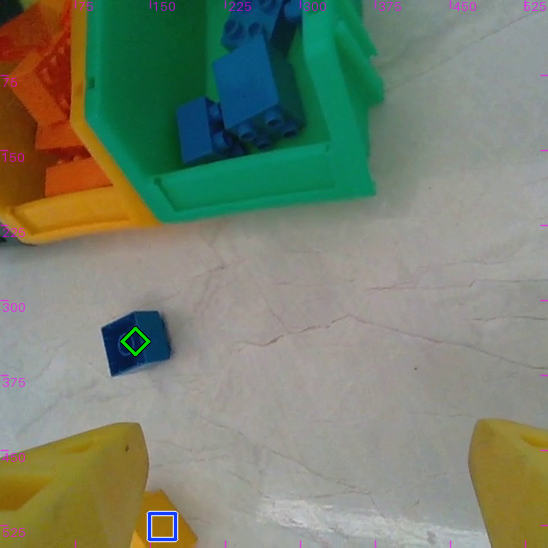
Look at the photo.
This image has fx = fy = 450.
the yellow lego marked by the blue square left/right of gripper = left
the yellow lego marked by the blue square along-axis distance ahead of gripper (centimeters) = 10
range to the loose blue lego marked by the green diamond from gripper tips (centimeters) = 20
